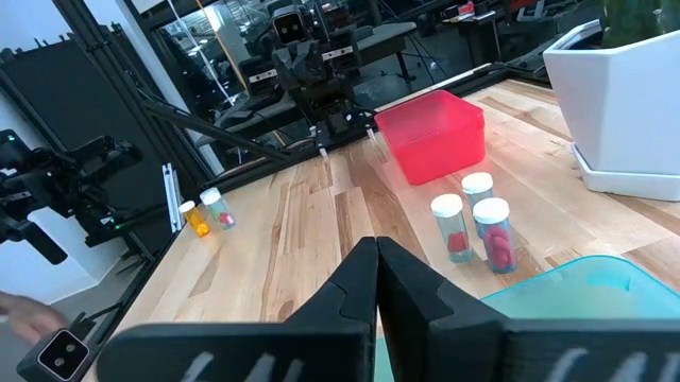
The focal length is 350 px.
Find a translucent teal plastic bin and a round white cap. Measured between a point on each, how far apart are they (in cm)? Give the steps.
Translucent teal plastic bin: pixel (596, 288), depth: about 19.5 cm
Round white cap: pixel (447, 203), depth: about 30.0 cm
Gap across the image: about 7.1 cm
Depth gap = 30.0 - 19.5 = 10.5 cm
Distance = sqrt(gap across the image^2 + depth gap^2) = sqrt(7.1^2 + 10.5^2) = 12.7 cm
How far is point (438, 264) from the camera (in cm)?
32.7
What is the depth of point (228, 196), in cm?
72.9
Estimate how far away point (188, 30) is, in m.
2.90
